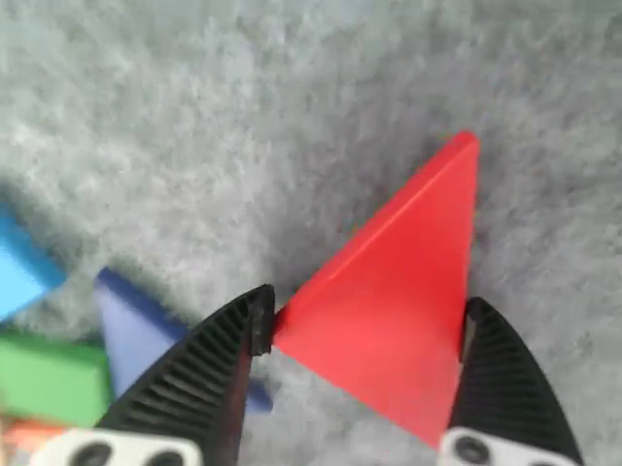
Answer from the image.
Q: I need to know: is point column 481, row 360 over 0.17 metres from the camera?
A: no
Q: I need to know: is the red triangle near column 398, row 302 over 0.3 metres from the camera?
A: no
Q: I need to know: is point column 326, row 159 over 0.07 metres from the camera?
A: yes
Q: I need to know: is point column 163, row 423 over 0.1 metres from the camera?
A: no
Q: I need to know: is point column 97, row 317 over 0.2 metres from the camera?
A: no
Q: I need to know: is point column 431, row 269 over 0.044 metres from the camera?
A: yes
